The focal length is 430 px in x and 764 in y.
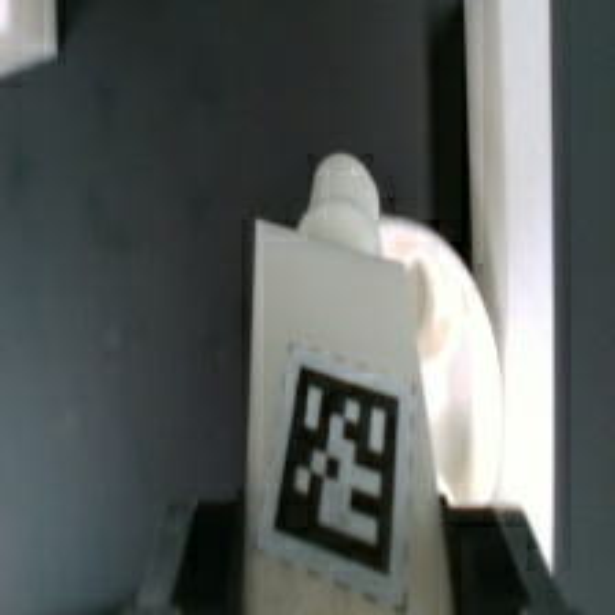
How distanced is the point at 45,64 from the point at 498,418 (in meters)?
0.21

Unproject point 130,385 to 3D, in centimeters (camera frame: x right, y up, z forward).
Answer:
(-8.3, -2.1, 19.8)

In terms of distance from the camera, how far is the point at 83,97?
0.596 ft

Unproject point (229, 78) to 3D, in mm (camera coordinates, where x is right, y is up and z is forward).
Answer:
(-36, 55, 187)

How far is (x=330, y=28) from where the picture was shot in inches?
7.50

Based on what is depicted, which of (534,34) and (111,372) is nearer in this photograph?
(534,34)

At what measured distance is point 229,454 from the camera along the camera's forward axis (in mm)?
207

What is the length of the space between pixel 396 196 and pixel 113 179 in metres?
0.13

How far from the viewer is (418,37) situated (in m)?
0.20

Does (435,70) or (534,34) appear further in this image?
(435,70)

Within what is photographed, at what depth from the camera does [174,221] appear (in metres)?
0.19

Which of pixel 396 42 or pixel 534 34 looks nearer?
pixel 534 34

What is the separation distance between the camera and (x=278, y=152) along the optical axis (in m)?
0.19

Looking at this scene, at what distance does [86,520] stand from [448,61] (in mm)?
205

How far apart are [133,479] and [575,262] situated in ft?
0.73

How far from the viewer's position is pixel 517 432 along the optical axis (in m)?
0.19

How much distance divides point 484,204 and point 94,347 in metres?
0.18

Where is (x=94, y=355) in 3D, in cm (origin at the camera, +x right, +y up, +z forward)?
(-9.7, -1.3, 19.5)

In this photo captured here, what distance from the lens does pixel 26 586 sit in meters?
0.20

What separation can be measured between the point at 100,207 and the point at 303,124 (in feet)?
0.30

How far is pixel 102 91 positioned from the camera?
0.598ft
